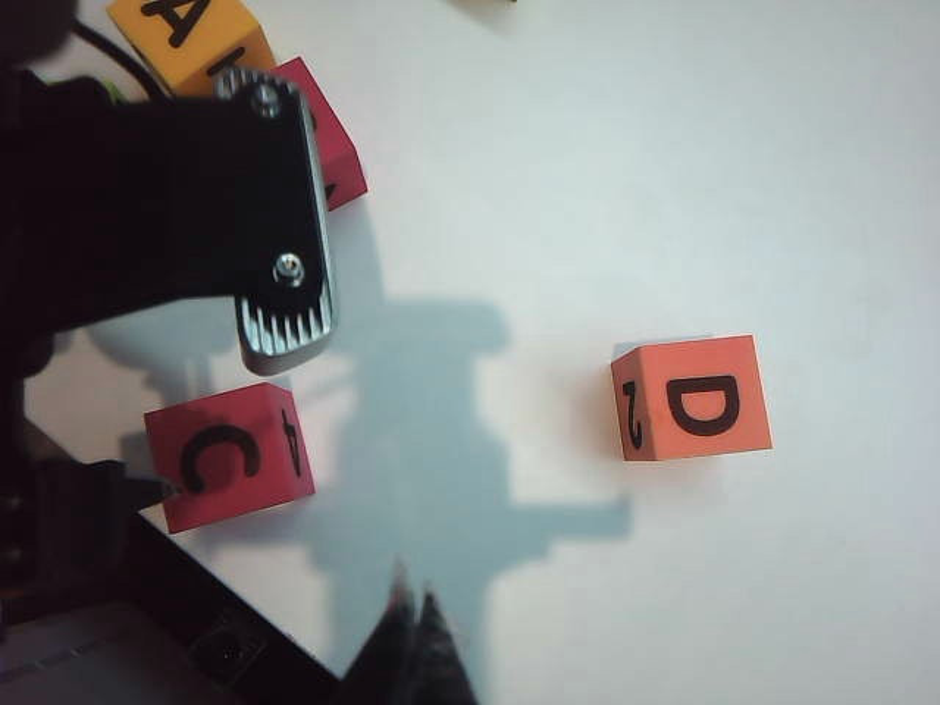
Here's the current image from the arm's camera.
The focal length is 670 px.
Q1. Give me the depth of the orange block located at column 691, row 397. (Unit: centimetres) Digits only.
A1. 28.9

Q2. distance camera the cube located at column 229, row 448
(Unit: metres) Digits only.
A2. 0.276

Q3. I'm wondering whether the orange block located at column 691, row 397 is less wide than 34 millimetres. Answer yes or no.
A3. no

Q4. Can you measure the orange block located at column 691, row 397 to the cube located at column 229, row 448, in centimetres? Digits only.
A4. 19.6

